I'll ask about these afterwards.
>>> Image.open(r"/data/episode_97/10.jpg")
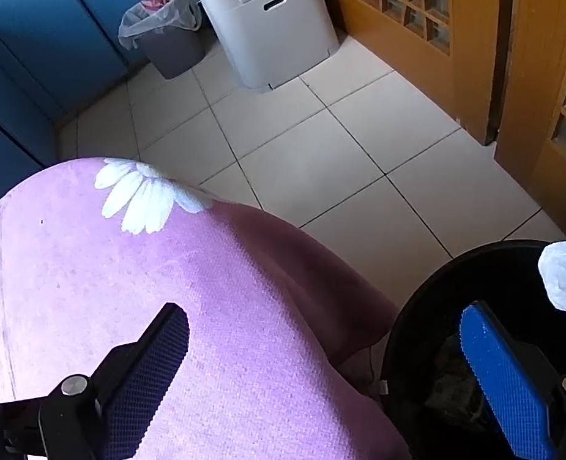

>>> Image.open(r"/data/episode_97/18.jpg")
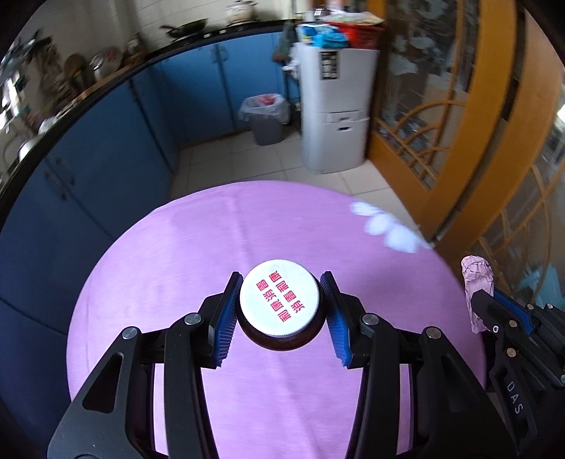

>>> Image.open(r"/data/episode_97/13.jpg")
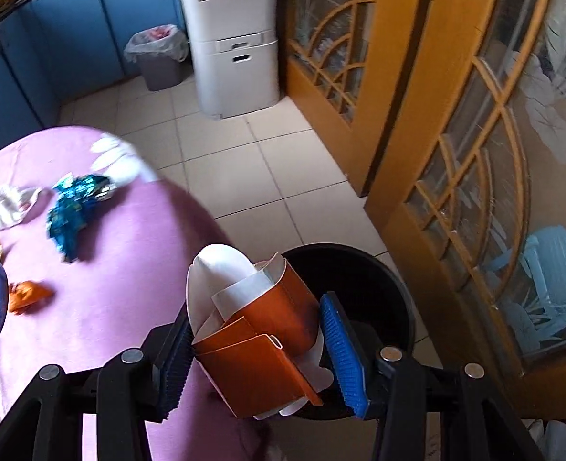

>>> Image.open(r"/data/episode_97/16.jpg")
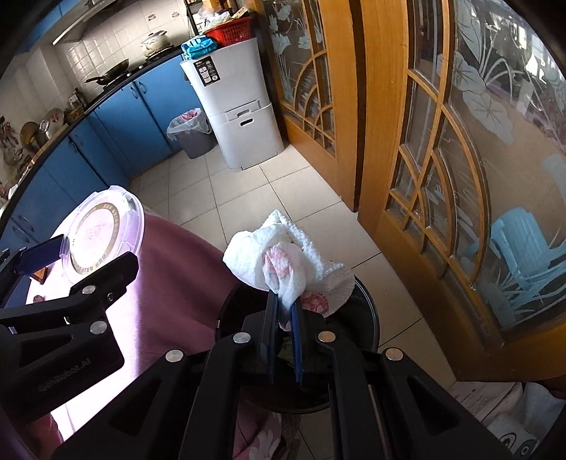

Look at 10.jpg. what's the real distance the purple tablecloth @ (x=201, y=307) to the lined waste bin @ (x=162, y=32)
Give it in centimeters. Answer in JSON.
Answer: {"result_cm": 130.5}
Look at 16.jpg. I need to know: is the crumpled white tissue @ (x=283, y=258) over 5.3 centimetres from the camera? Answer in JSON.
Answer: {"result": true}
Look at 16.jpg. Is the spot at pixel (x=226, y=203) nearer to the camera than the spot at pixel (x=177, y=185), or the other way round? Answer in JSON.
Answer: {"result": "spot at pixel (x=226, y=203)"}
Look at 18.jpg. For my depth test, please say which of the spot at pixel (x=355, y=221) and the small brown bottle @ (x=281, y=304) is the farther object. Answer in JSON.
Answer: {"result": "spot at pixel (x=355, y=221)"}
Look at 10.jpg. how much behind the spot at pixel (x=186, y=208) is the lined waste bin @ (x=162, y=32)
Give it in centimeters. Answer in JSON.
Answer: {"result_cm": 96.2}
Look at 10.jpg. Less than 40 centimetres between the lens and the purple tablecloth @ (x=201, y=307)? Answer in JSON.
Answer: {"result": true}
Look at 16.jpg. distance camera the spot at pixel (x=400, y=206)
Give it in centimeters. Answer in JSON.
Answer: {"result_cm": 54.3}
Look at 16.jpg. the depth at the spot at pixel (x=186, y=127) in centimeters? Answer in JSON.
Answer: {"result_cm": 116.5}
